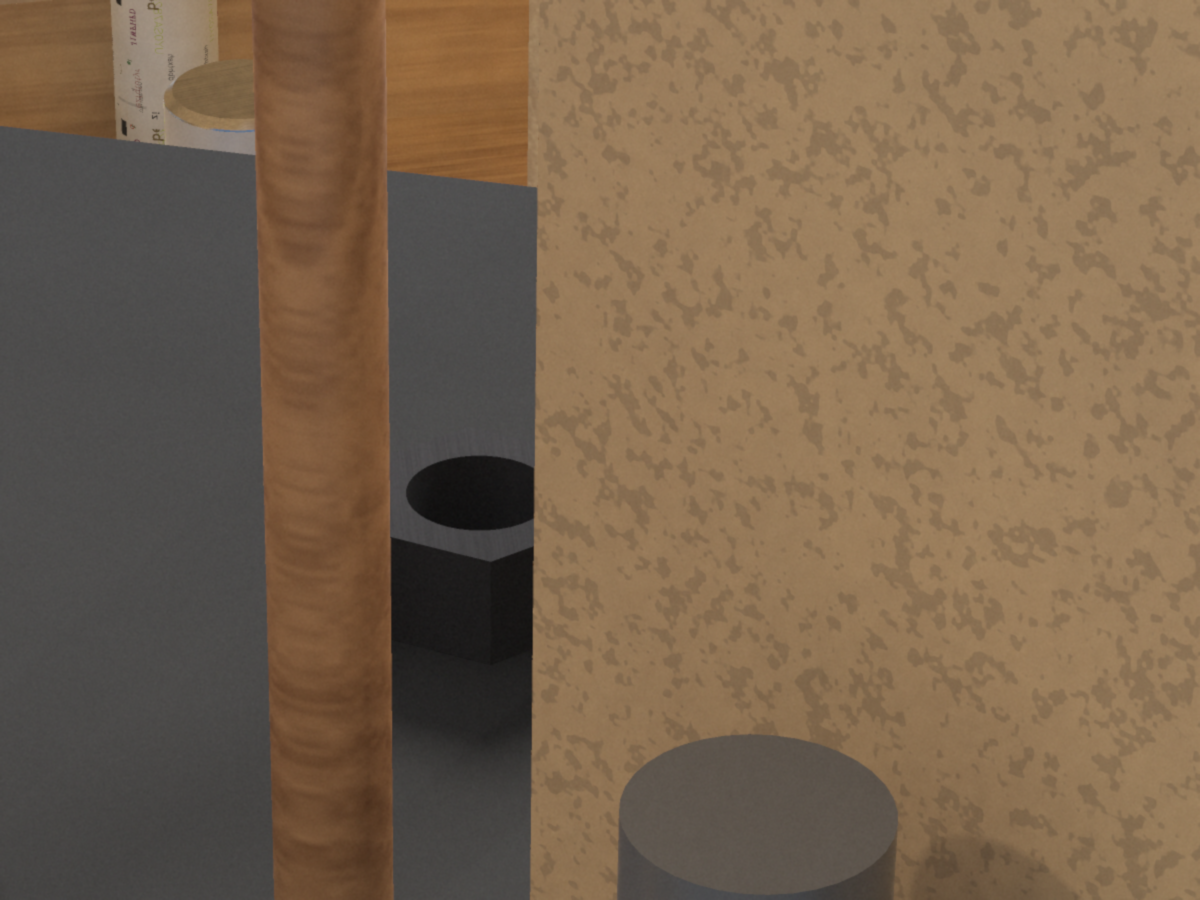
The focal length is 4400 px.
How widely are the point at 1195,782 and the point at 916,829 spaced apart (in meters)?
0.04

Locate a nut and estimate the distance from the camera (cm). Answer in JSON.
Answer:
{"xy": [463, 545], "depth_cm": 72.5}

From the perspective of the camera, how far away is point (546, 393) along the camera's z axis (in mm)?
529

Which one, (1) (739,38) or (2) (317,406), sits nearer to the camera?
(1) (739,38)

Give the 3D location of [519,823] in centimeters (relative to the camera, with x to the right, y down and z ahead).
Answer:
(-1.3, 5.9, 69.2)

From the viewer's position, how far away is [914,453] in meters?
0.49

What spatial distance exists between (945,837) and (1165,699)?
41 mm

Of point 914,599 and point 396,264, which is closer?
point 914,599

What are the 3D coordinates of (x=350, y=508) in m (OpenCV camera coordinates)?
(-0.035, 0.008, 0.623)

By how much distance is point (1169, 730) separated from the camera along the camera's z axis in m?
0.49

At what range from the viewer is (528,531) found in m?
0.73

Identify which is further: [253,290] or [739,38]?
[253,290]

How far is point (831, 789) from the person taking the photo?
0.48 meters

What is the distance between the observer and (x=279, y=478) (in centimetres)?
62.3

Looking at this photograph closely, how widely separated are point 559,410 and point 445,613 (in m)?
0.20

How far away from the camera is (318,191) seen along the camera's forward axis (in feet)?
1.96

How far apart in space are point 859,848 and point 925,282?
0.209 ft

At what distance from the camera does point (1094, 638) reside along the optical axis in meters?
0.49
